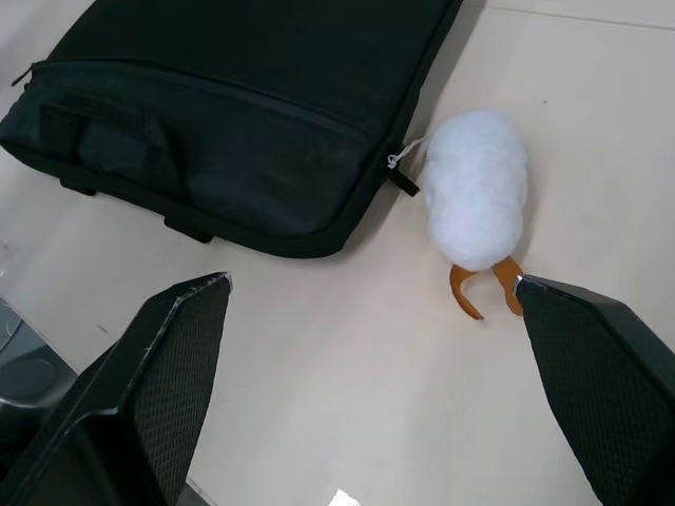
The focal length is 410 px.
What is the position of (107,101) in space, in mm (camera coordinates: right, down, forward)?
(-162, -107, 292)

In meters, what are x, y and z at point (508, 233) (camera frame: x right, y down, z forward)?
(0.085, -0.009, 0.203)

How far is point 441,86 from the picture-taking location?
27.2cm

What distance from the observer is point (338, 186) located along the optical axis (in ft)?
0.72

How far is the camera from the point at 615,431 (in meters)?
0.07

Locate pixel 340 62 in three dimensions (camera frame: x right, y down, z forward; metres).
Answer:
(0.003, -0.120, 0.261)

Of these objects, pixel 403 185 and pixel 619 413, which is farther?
pixel 403 185

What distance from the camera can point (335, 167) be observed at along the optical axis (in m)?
0.23

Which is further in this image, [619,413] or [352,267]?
[352,267]

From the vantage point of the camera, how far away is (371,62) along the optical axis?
0.25 m

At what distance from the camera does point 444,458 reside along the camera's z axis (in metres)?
0.19

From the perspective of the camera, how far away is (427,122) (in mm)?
263

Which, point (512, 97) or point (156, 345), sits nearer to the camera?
point (156, 345)

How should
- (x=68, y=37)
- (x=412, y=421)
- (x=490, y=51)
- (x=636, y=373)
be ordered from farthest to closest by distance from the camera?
(x=68, y=37)
(x=490, y=51)
(x=412, y=421)
(x=636, y=373)

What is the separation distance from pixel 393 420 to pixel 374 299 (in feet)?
0.20

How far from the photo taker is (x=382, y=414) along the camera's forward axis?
20.3 cm

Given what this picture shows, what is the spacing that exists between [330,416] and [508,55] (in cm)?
25.1

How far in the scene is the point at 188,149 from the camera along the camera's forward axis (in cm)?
25.8

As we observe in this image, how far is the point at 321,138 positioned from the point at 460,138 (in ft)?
0.25

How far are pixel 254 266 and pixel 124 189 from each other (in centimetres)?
10.6

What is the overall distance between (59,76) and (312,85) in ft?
0.76

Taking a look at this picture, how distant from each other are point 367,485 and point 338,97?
0.21m

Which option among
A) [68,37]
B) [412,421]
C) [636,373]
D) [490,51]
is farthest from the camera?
[68,37]
